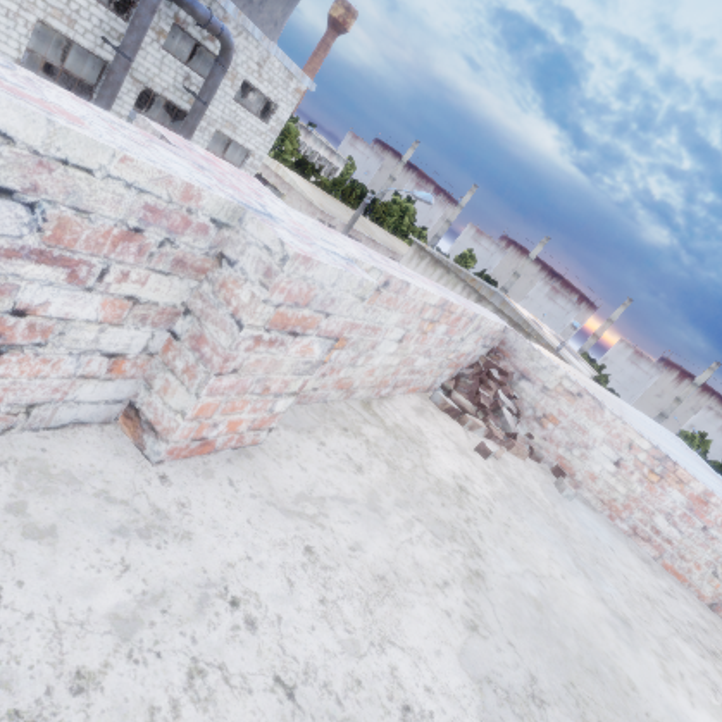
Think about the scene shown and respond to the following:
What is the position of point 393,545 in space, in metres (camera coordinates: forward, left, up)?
(2.21, -0.13, -0.77)

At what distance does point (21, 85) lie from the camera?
1091 mm

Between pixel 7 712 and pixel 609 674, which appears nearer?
pixel 7 712

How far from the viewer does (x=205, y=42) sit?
78.7 feet

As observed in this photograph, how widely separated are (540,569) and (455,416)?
1.73 meters

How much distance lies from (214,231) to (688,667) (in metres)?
3.69

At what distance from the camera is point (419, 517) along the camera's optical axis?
2595 mm

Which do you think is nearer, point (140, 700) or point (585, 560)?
point (140, 700)

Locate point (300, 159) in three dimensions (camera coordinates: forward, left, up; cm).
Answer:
(7297, 776, 2507)

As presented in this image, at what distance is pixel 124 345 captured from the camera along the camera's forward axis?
60.7 inches

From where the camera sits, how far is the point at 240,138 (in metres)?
28.6

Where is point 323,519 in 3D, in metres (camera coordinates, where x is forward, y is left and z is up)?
(2.04, 0.15, -0.61)

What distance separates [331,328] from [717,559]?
4.78m

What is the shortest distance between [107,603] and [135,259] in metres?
0.82

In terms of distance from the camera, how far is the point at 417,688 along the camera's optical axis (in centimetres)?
158

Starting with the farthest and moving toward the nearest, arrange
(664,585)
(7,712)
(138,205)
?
(664,585) > (138,205) > (7,712)

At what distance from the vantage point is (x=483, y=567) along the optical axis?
2.58 m

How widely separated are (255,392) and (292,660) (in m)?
0.86

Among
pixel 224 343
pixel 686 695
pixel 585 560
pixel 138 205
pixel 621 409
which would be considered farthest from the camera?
pixel 621 409

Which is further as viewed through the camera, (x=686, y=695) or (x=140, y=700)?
(x=686, y=695)

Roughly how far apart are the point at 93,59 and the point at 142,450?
4175 centimetres

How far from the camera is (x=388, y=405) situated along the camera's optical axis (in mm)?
3769

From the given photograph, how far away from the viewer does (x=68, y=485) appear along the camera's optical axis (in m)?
1.40
